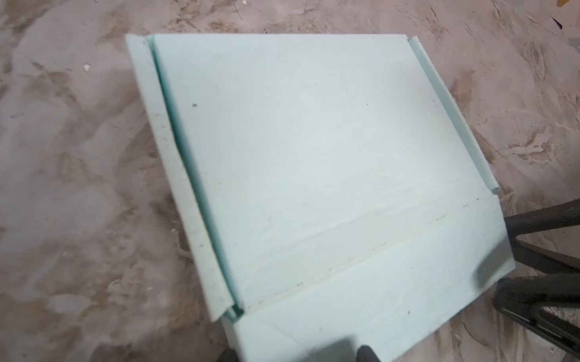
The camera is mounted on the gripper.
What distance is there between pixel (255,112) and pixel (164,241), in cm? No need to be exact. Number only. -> 7
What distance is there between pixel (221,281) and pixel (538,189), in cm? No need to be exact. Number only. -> 29
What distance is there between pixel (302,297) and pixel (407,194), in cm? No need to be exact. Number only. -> 7
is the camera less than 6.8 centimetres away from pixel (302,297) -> no
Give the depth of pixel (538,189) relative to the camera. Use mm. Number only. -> 232
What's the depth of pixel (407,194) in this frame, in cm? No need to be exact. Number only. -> 13
